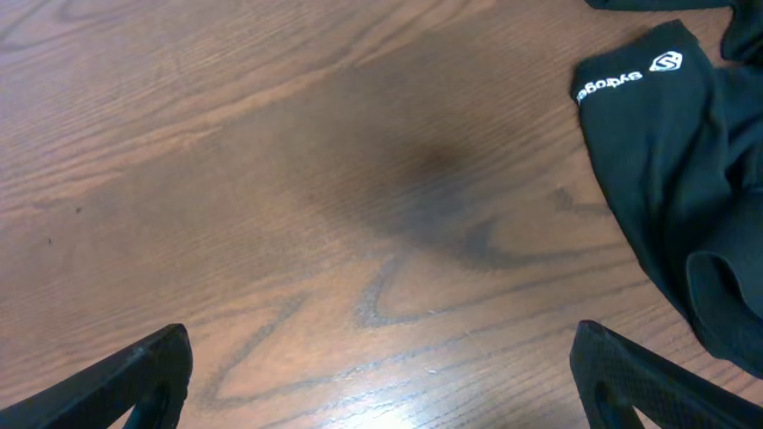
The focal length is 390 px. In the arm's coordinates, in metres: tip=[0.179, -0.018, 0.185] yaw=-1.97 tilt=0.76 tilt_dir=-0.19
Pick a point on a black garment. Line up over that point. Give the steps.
Black garment: pixel (671, 111)
Spot straight below the gripper: (429, 342)
Gap right in the picture ≈ 0.174 m
Gap up in the picture ≈ 0.156 m
Picture right, in the arm's axes = (cos(yaw), sin(yaw)) = (cos(-1.97), sin(-1.97)) = (-0.389, -0.921)
Picture up, in the arm's axes = (-sin(yaw), cos(yaw)) = (0.921, -0.389)
Move = gap right × picture right + gap up × picture up = 0.174 × (-0.389, -0.921) + 0.156 × (0.921, -0.389) = (0.076, -0.221) m
Target = tip + move = (0.179, -0.018) + (0.076, -0.221) = (0.255, -0.239) m
Length of the move = √(0.076² + (-0.221)²) = 0.234 m
Already lined up (within 0.02 m)? 0.234 ≥ 0.02, so no
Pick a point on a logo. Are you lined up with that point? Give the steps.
Logo: pixel (665, 63)
Spot straight below the gripper: (429, 342)
Gap right in the picture ≈ 0.176 m
Gap up in the picture ≈ 0.193 m
Picture right, in the arm's axes = (cos(yaw), sin(yaw)) = (cos(-1.97), sin(-1.97)) = (-0.389, -0.921)
Picture up, in the arm's axes = (-sin(yaw), cos(yaw)) = (0.921, -0.389)
Move = gap right × picture right + gap up × picture up = 0.176 × (-0.389, -0.921) + 0.193 × (0.921, -0.389) = (0.109, -0.237) m
Target = tip + move = (0.179, -0.018) + (0.109, -0.237) = (0.288, -0.255) m
Length of the move = √(0.109² + (-0.237)²) = 0.261 m
Lined up (within 0.02 m)? 0.261 ≥ 0.02, so no
